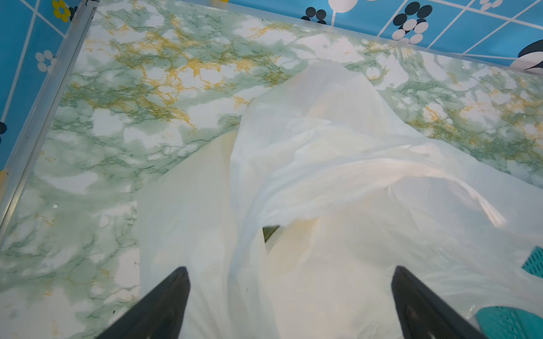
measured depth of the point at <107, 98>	336 millimeters
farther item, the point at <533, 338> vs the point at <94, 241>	the point at <94, 241>
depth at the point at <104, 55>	349 millimeters
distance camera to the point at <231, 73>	356 millimeters
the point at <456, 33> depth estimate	379 millimeters
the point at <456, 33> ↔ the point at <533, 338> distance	475 millimeters
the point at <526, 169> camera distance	354 millimeters
